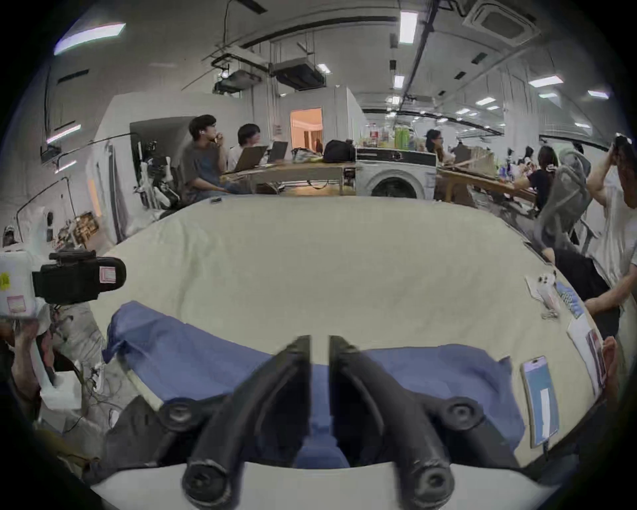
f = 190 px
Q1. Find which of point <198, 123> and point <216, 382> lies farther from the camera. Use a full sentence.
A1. From the camera's viewpoint, the farther of point <198, 123> and point <216, 382> is point <198, 123>.

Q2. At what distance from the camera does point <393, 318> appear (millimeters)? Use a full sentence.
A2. The estimated depth of point <393, 318> from the camera is 278 millimetres.

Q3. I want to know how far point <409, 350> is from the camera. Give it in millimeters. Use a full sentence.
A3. The depth of point <409, 350> is 219 millimetres.

